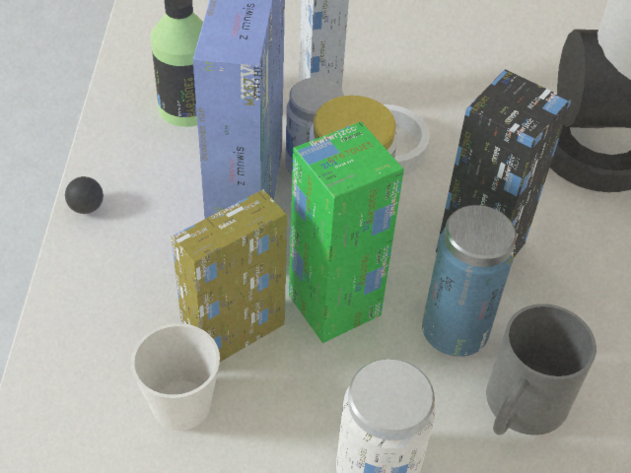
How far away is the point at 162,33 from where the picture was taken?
104.0 cm

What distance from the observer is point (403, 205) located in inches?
41.53

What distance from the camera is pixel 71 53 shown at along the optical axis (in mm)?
2394

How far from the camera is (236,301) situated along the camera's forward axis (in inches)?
33.89

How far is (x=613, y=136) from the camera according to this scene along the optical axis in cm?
104.9

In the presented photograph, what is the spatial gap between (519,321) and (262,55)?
32.6 centimetres

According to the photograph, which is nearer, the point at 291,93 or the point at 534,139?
the point at 534,139

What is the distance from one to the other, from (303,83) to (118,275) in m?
0.277

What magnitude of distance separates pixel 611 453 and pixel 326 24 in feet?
1.706

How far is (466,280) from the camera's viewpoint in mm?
835

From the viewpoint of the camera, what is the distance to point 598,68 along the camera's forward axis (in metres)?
0.986

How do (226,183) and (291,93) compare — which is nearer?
(226,183)

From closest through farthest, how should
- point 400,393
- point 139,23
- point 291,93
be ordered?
point 400,393
point 291,93
point 139,23

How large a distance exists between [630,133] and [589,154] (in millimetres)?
49

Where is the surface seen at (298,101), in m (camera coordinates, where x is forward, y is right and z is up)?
(0.998, -0.018, 0.139)

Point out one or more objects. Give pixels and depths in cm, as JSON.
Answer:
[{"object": "box", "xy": [507, 150], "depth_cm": 85.8}]

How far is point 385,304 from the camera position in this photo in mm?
967

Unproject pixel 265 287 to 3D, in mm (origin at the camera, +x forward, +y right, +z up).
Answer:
(877, -45, -46)
